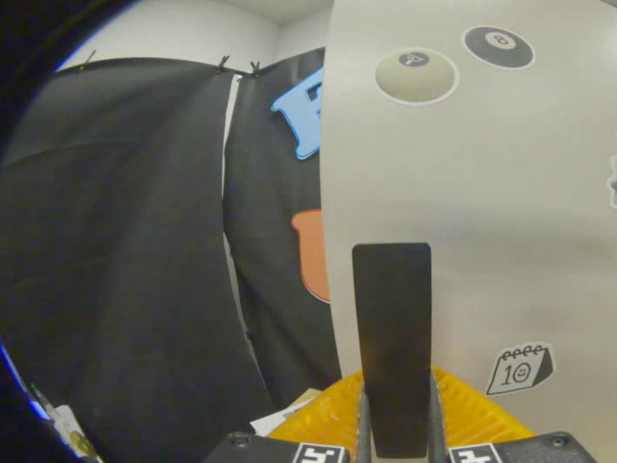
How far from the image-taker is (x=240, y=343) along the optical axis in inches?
39.88

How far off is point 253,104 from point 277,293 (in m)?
0.887

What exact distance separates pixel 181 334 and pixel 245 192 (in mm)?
627

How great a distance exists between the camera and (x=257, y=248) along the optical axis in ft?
3.365

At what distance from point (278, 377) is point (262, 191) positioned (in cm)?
83.4

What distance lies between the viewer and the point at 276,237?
0.984m

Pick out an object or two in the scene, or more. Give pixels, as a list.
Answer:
- eight ball (498, 46)
- calendar (520, 369)
- door (530, 231)

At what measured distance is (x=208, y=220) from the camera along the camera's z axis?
3.298 ft

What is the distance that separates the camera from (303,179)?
936mm

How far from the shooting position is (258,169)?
40.85 inches

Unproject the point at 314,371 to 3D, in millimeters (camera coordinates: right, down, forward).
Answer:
(-11, 579, 917)

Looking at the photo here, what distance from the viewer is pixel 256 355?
3.481 ft

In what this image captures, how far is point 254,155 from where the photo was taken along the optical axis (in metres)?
1.053

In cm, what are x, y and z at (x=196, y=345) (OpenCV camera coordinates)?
(-44.0, 43.6, 88.2)

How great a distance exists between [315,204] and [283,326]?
0.508 m
